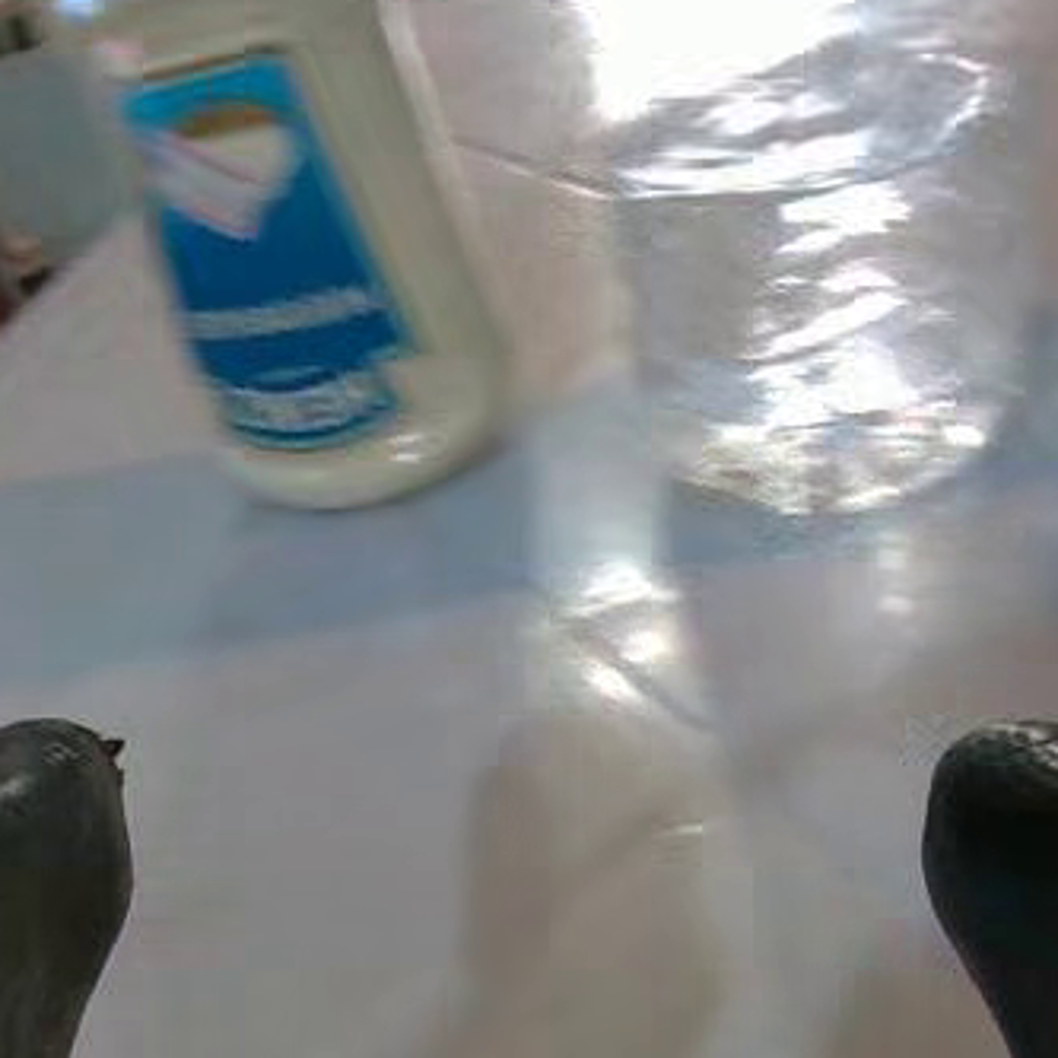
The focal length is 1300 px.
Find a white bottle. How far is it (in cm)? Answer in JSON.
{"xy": [306, 239], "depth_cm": 21.0}
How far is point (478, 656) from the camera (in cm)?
21.0
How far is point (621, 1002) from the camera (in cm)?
15.4
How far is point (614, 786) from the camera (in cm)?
18.0
